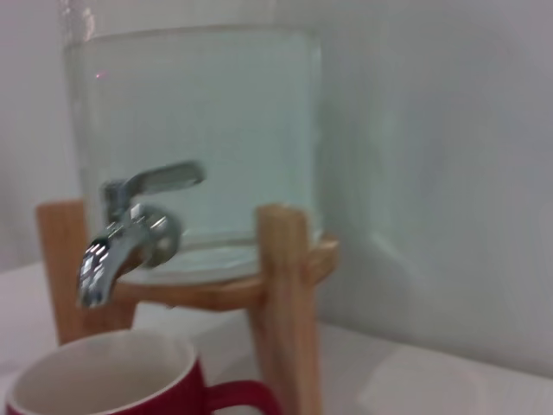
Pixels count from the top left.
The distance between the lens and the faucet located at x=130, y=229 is 0.260 m.
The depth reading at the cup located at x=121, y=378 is 0.268 m.
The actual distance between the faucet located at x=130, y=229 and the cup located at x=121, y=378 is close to 0.077 m.
